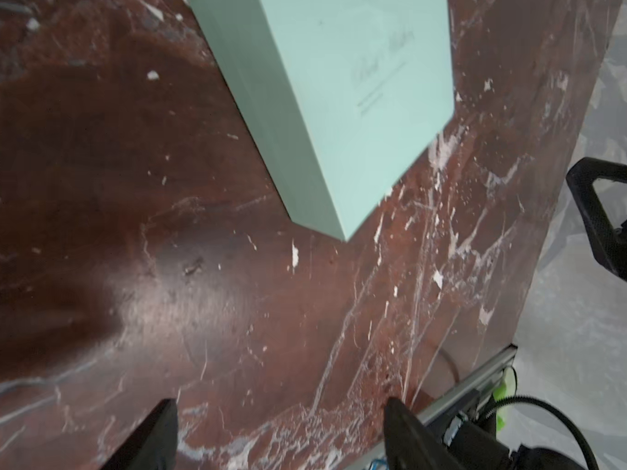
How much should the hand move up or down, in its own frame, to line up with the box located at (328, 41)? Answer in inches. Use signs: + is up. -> 3.8
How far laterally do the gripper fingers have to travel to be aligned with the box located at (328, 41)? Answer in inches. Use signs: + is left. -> -0.6
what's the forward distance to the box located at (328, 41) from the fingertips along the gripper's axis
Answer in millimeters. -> 52
